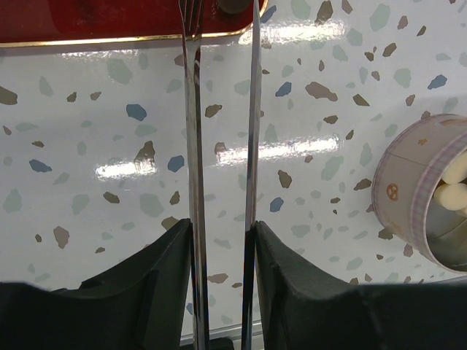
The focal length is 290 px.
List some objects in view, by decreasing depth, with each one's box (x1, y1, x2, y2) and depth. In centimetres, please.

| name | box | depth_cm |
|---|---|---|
| white round object | [434, 183, 467, 211] | 27.1 |
| pink round container | [372, 114, 467, 272] | 23.8 |
| red tray | [0, 0, 252, 47] | 18.8 |

